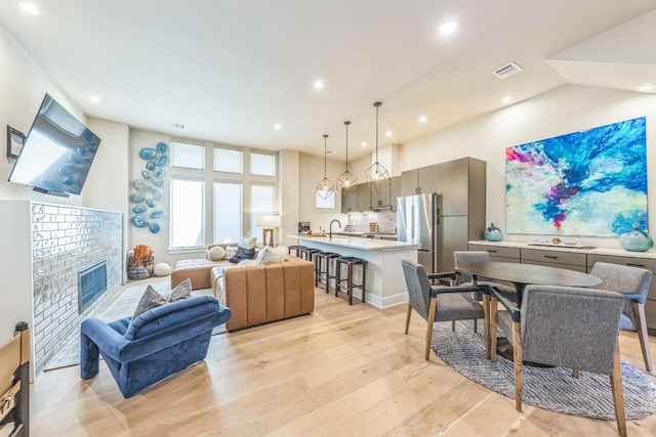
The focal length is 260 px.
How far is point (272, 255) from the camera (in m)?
3.201
